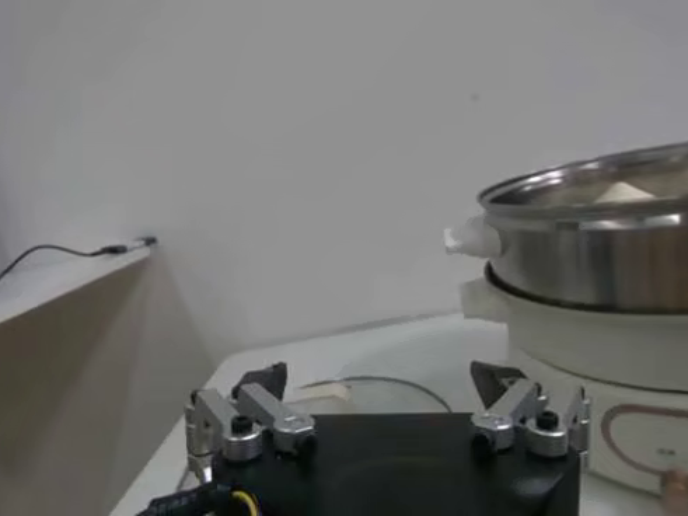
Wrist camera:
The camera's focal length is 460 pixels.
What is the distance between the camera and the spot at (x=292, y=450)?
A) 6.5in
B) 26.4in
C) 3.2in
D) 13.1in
A) 6.5in
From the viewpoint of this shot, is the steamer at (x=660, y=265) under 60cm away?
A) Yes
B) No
A) Yes
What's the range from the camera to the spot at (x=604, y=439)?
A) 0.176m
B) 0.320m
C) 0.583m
B) 0.320m
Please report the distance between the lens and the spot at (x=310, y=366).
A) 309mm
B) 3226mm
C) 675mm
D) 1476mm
C) 675mm
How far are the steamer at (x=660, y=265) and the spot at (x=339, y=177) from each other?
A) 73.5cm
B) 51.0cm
B) 51.0cm
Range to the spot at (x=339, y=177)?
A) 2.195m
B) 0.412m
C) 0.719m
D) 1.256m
C) 0.719m
